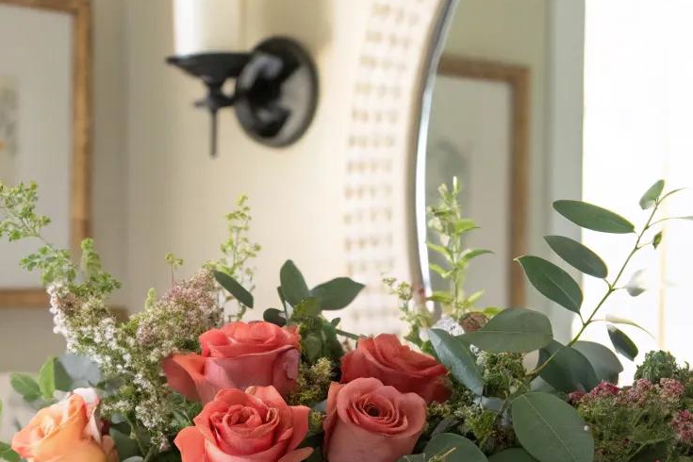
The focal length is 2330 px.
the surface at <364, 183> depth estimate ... 2.11 metres
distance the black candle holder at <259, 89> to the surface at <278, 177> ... 0.09 metres
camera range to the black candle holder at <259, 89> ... 2.21 metres
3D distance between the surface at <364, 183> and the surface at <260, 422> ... 0.57 metres
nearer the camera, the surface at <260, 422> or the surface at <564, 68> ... The surface at <260, 422>
